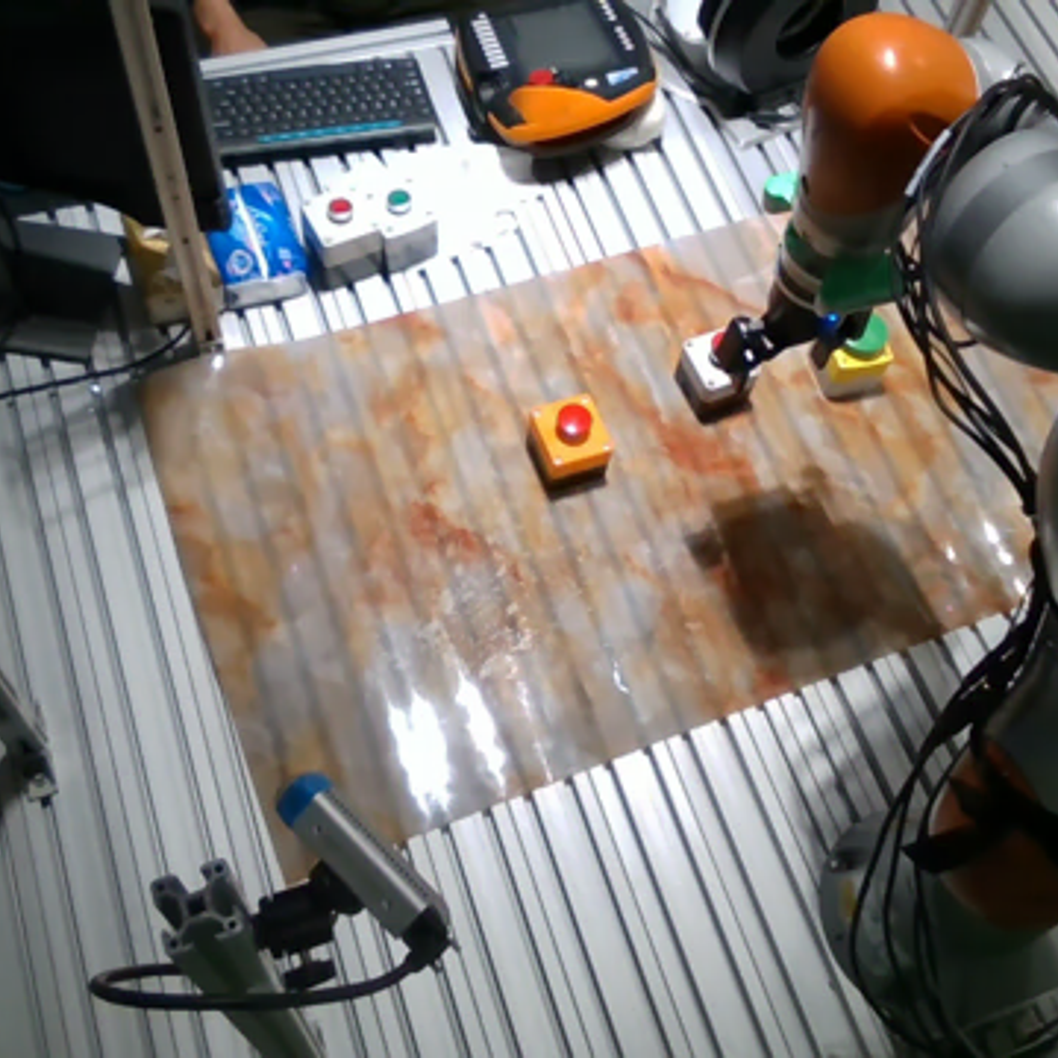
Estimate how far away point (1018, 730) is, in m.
0.925
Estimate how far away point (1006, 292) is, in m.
0.842
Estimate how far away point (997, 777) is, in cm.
93.8
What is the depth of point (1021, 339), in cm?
85.6
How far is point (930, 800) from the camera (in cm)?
100.0
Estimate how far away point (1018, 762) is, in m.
0.924
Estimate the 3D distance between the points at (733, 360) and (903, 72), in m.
0.366
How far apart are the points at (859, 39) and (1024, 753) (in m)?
0.520
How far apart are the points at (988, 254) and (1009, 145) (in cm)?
8.1
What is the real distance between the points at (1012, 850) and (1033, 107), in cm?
53.7
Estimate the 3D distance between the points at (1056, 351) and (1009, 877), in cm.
37.1
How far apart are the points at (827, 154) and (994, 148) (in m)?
0.167
